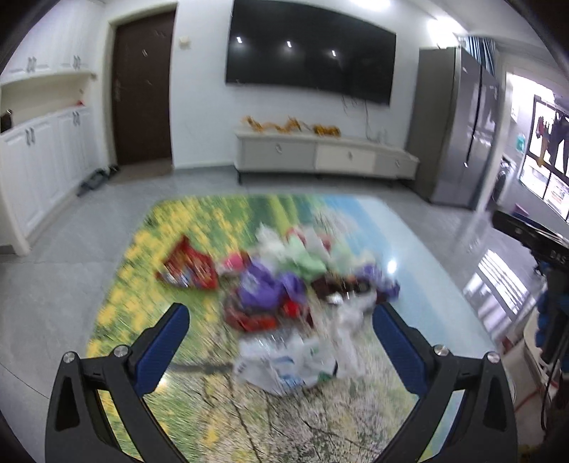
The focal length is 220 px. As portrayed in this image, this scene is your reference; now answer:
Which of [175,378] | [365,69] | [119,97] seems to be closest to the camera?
[175,378]

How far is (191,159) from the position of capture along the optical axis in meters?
1.80

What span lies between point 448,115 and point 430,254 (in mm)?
1995

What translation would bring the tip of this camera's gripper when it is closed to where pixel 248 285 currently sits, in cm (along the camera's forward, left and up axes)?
(9.4, 3.4, -1.3)

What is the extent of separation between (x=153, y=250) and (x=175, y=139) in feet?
5.80

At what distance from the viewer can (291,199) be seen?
507mm

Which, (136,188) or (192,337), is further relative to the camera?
(136,188)

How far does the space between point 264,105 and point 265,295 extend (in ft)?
6.08

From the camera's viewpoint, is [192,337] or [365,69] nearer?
[192,337]

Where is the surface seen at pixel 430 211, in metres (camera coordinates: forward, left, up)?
(1.724, -1.419, 0.269)

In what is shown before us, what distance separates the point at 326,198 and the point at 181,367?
0.47 meters

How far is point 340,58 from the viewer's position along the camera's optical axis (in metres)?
1.37

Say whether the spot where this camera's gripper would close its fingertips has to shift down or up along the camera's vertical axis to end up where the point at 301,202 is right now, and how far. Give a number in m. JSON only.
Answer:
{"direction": "up", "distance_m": 0.120}

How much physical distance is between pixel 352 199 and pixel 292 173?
1555mm

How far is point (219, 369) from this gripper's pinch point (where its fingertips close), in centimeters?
13.4

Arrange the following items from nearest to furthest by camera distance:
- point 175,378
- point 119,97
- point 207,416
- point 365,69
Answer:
point 207,416 → point 175,378 → point 365,69 → point 119,97

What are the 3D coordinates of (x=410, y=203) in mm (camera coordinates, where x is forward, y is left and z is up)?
(1805, -1223, 350)

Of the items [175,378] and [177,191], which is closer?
[175,378]

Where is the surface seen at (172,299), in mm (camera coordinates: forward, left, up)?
(259, 145, -79)

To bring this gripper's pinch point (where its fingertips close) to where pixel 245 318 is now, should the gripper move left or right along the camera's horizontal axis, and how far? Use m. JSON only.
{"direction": "left", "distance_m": 0.039}

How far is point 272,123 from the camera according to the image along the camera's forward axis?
1.73 meters

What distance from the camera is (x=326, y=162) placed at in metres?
1.76

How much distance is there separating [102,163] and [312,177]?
2454mm

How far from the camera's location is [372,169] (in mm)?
1875

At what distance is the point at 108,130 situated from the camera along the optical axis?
5.719 ft

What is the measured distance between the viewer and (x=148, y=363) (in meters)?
0.06

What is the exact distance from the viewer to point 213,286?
26.7cm
